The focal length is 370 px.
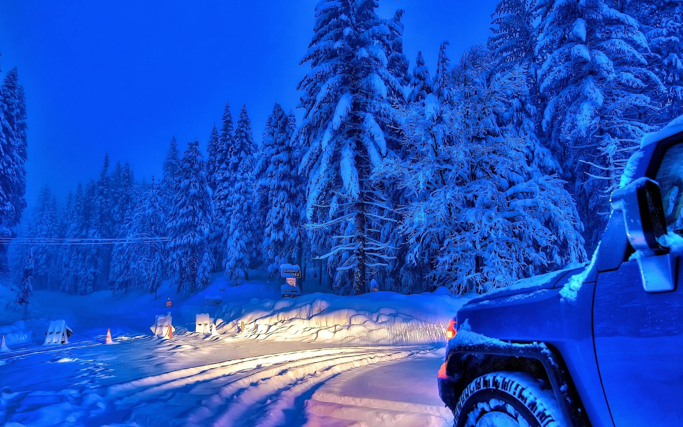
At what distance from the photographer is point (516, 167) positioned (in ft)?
45.6

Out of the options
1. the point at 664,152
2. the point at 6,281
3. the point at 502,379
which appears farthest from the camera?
the point at 6,281

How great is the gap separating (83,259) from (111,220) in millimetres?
7310

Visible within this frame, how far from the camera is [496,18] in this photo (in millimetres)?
25440

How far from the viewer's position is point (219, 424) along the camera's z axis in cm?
464

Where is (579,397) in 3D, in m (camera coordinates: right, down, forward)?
(1.34, 1.04, 2.14)

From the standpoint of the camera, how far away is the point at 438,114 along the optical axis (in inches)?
557

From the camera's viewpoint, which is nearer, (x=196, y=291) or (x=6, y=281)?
(x=6, y=281)

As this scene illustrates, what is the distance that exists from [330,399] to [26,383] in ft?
17.4

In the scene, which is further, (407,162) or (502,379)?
(407,162)

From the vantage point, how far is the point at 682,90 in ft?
53.0

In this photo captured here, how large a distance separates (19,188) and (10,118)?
24.9 feet

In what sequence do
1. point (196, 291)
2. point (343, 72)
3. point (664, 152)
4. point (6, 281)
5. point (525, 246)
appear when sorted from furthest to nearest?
point (196, 291) > point (6, 281) > point (343, 72) > point (525, 246) > point (664, 152)

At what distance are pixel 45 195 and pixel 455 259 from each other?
291 ft

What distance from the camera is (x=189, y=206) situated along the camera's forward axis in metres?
39.6

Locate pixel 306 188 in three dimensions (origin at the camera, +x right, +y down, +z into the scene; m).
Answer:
(-2.01, -1.43, 20.90)

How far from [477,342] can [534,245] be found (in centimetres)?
1432

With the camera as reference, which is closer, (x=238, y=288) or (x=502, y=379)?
(x=502, y=379)

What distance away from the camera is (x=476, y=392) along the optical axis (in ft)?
8.88

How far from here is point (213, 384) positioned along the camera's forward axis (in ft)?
20.6

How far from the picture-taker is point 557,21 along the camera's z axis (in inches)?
709

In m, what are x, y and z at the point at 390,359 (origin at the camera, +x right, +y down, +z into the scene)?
(1.10, 3.36, 8.56)

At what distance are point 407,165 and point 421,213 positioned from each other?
230cm
